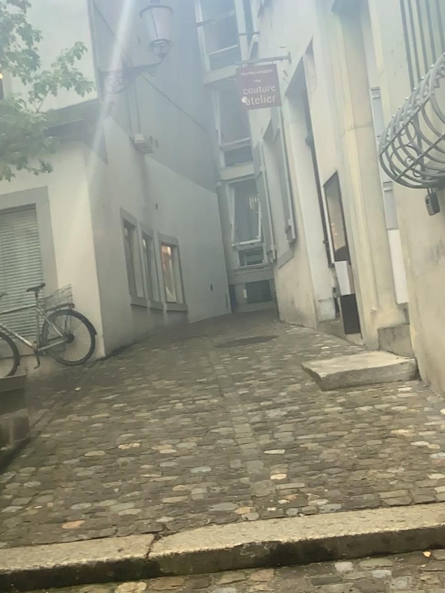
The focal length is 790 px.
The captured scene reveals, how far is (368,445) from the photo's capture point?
4037 mm

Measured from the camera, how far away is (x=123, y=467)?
4.12 m

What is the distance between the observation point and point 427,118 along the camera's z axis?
136 inches

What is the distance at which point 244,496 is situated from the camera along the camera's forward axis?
3.52m

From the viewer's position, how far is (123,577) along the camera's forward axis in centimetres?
293

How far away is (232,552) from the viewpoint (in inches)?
119

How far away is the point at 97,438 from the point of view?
15.4 feet

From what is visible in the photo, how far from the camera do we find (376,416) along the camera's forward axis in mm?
4553

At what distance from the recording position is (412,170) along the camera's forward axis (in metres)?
4.11
